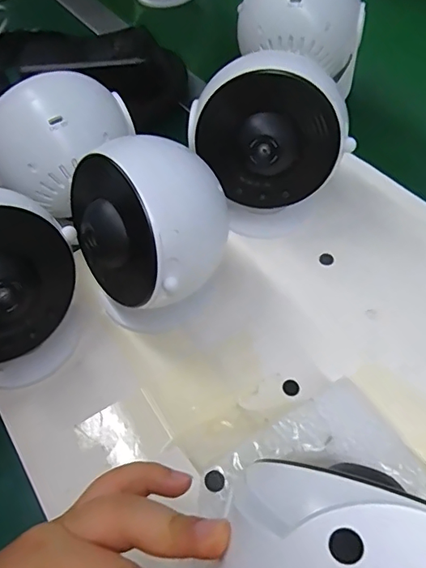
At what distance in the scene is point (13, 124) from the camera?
0.328 m

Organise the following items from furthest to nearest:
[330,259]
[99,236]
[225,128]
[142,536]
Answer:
[330,259] → [225,128] → [99,236] → [142,536]

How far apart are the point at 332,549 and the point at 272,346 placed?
18.8 cm

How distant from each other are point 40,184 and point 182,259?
5.05 inches

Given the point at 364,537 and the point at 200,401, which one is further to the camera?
the point at 200,401

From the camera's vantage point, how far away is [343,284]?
36.7cm

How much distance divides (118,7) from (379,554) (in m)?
0.874

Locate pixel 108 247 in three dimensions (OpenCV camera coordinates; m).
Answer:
(-0.064, -0.023, 0.302)

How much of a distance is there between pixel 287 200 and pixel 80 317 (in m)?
0.172

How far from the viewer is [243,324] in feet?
1.141

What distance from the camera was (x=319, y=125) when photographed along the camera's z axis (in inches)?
12.99

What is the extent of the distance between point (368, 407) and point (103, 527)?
0.501ft

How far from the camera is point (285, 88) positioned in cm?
31.9

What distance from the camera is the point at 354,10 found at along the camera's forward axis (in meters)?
0.417

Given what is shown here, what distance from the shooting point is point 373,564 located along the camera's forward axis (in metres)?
0.153

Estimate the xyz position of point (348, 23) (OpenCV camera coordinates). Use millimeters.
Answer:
(113, -219, 417)

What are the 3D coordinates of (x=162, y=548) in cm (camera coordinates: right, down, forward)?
(-1.8, 9.2, 17.6)

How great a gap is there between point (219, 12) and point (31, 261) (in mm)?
519

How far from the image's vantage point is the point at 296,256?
38.1 centimetres

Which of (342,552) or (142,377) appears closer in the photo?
(342,552)

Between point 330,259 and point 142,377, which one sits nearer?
point 142,377

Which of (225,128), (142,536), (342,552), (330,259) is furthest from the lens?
(330,259)

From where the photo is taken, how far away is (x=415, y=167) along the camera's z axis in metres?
1.222
